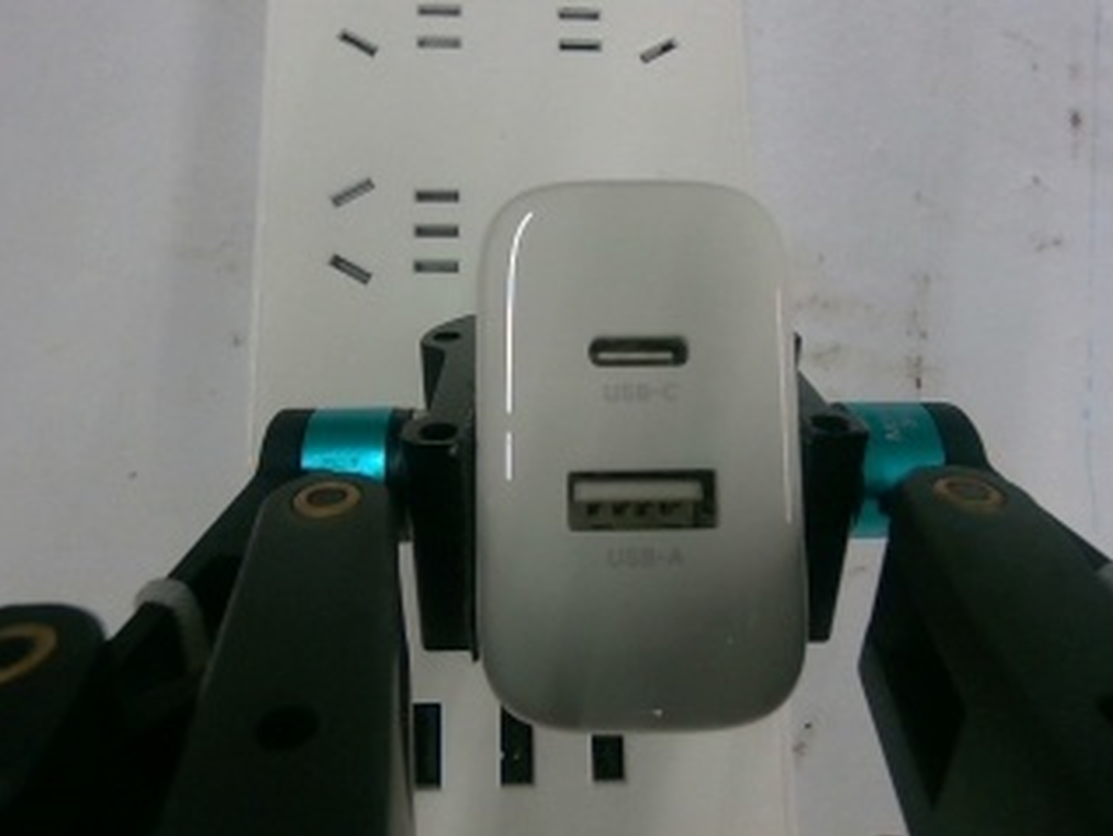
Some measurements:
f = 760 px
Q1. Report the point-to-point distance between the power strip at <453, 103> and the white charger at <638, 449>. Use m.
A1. The distance of the power strip at <453, 103> from the white charger at <638, 449> is about 0.082m.

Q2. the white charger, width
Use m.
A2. The breadth of the white charger is about 0.034m.

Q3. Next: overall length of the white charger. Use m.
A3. The true length of the white charger, not its pixel size, is 0.059m.

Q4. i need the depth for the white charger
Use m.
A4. The white charger appears at a camera distance of 0.081m.

